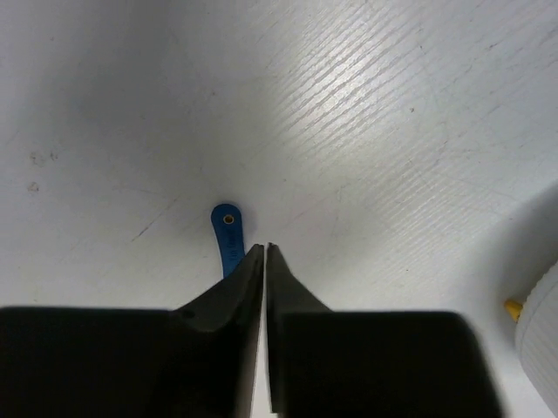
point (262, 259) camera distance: 0.126 metres
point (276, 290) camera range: 0.091 metres
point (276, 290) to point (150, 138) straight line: 0.097 metres
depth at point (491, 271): 0.196 metres
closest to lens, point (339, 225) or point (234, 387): Point (234, 387)
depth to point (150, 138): 0.150 metres
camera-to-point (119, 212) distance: 0.166 metres
